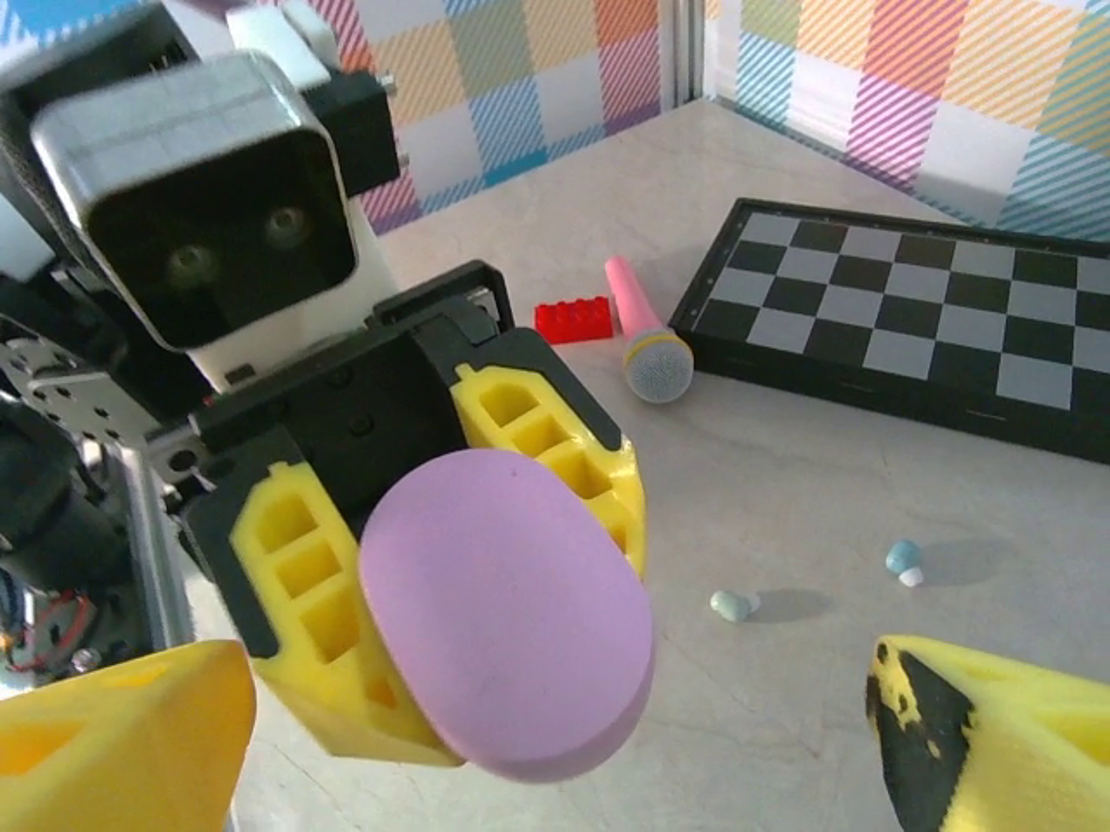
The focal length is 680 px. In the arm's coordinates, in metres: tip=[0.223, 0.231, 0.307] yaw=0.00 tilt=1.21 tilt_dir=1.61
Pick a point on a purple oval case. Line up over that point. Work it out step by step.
Purple oval case: at (503, 617)
Where the gripper would land: (562, 693)
Error right in the picture ≈ -0.009 m
Error up in the picture ≈ 0.011 m
Picture right, in the arm's axes = (cos(yaw), sin(yaw)) = (cos(0.00), sin(0.00)) = (1.000, 0.000)
Picture up, in the arm's axes = (-sin(yaw), cos(yaw)) = (0.000, 1.000)
Move = error right × picture right + error up × picture up = -0.009 × (1.000, 0.000) + 0.011 × (0.000, 1.000) = (-0.009, 0.011) m
Target = tip + move = (0.223, 0.231) + (-0.009, 0.011) = (0.214, 0.242) m
Distance to move = √((-0.009)² + 0.011²) = 0.014 m
Lined up before moving (within 0.02 m)? 0.014 < 0.02, so yes
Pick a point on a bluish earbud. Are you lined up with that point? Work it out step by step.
Bluish earbud: at (904, 559)
Where the gripper would land: (562, 693)
Error right in the picture ≈ 0.174 m
Error up in the picture ≈ 0.172 m
Picture right, in the arm's axes = (cos(yaw), sin(yaw)) = (cos(0.00), sin(0.00)) = (1.000, 0.000)
Picture up, in the arm's axes = (-sin(yaw), cos(yaw)) = (0.000, 1.000)
Move = error right × picture right + error up × picture up = 0.174 × (1.000, 0.000) + 0.172 × (0.000, 1.000) = (0.174, 0.172) m
Target = tip + move = (0.223, 0.231) + (0.174, 0.172) = (0.397, 0.403) m
Distance to move = √(0.174² + 0.172²) = 0.245 m
Lined up (within 0.02 m)? 0.245 ≥ 0.02, so no
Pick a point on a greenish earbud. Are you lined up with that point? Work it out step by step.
Greenish earbud: at (732, 604)
Where the gripper would land: (562, 693)
Error right in the picture ≈ 0.072 m
Error up in the picture ≈ 0.152 m
Picture right, in the arm's axes = (cos(yaw), sin(yaw)) = (cos(0.00), sin(0.00)) = (1.000, 0.000)
Picture up, in the arm's axes = (-sin(yaw), cos(yaw)) = (0.000, 1.000)
Move = error right × picture right + error up × picture up = 0.072 × (1.000, 0.000) + 0.152 × (0.000, 1.000) = (0.072, 0.152) m
Target = tip + move = (0.223, 0.231) + (0.072, 0.152) = (0.295, 0.383) m
Distance to move = √(0.072² + 0.152²) = 0.168 m
Lined up (within 0.02 m)? 0.168 ≥ 0.02, so no
